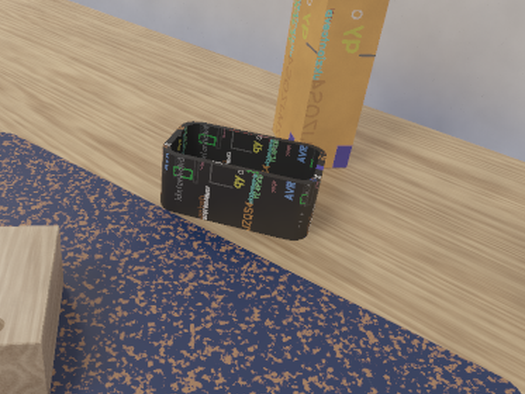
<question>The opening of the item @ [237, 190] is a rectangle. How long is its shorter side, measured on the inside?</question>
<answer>4.9 cm</answer>
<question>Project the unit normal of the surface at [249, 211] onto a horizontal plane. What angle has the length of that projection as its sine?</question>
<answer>90 degrees</answer>
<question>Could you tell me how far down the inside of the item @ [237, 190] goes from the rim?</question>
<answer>3.8 cm</answer>
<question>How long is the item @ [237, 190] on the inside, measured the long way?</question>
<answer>9.5 cm</answer>
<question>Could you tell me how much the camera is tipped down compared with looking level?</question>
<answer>31 degrees</answer>
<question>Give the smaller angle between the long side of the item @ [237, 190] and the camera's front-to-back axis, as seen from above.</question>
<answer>83 degrees</answer>
